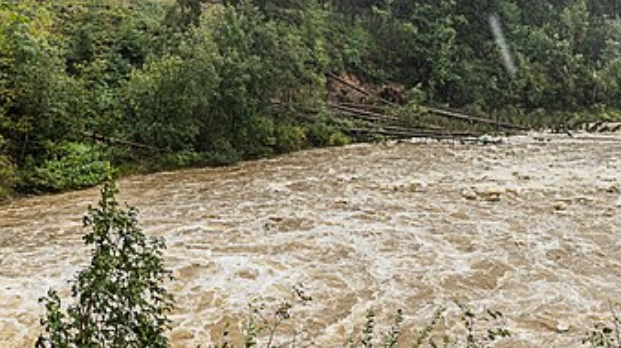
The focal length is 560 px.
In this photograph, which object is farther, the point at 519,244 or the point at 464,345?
the point at 519,244

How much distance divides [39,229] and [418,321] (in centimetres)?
1232

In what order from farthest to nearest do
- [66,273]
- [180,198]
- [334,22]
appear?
[334,22] > [180,198] > [66,273]

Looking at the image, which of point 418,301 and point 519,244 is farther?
point 519,244

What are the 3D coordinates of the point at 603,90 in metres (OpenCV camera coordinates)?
(28.72, -8.05, 51.19)

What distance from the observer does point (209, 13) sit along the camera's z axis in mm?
31852

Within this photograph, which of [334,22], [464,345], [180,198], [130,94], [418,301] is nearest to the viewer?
[464,345]

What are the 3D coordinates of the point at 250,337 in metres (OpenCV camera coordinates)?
(-0.47, 1.36, 5.00)

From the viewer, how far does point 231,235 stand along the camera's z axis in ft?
56.6

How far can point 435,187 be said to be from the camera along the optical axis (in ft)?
75.8

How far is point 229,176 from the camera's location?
86.4 ft

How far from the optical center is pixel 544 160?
29.4 metres

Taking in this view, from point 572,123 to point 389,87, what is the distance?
632 inches

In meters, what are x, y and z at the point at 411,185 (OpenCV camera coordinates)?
(4.26, 0.49, 23.32)

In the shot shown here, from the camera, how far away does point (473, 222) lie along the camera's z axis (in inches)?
707

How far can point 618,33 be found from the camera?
56.5m

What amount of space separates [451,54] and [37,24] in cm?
3186

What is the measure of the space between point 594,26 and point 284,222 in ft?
178

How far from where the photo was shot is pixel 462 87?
157ft

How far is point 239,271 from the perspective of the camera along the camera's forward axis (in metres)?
14.3

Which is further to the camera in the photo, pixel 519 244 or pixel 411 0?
pixel 411 0

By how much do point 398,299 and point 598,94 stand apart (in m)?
48.1

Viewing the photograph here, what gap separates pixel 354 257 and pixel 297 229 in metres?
3.09
